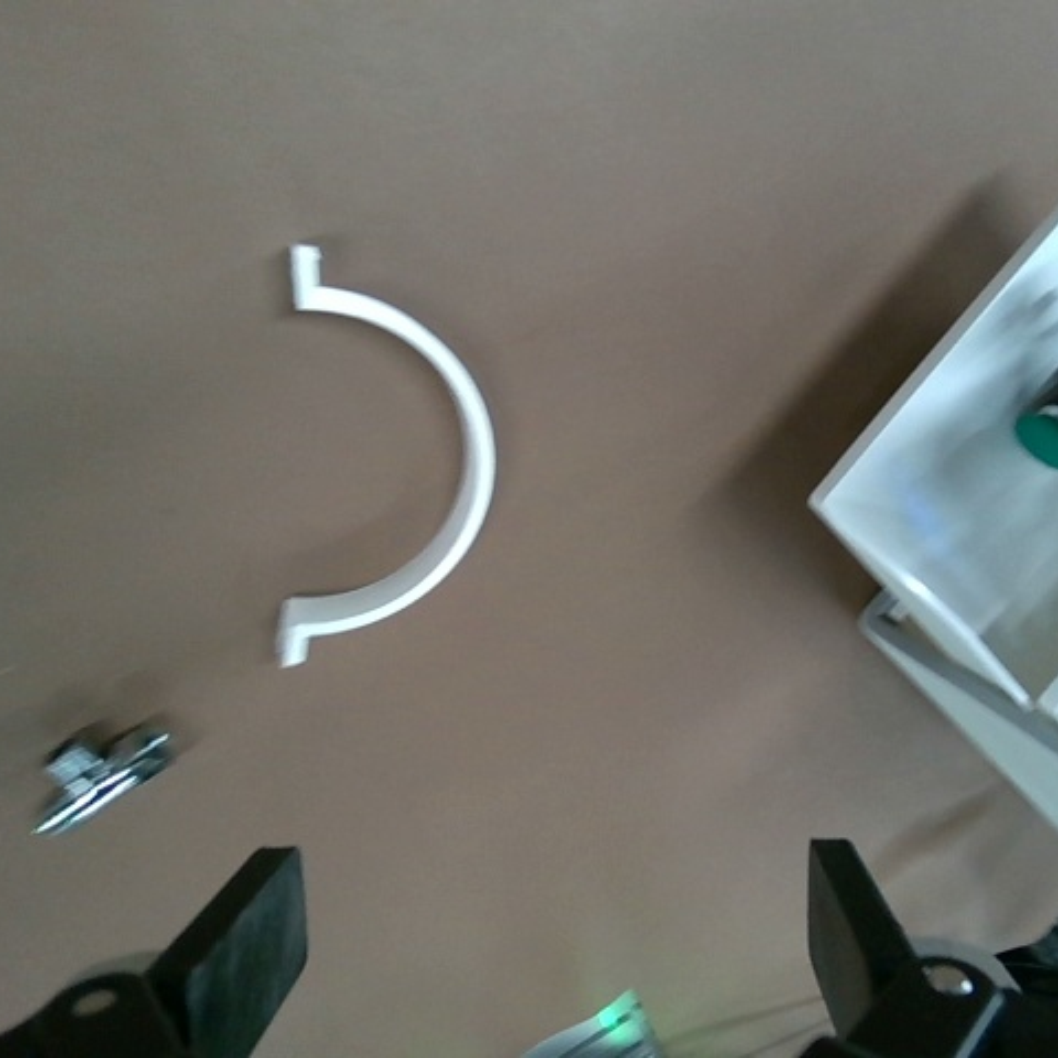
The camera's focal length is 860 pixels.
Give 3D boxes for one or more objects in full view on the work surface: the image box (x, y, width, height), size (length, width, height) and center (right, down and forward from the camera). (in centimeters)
- white curved plastic handle: [276, 245, 220, 423]; [18.8, 9.7, 1.8]; [-6.6, -2.8, 41.3] cm

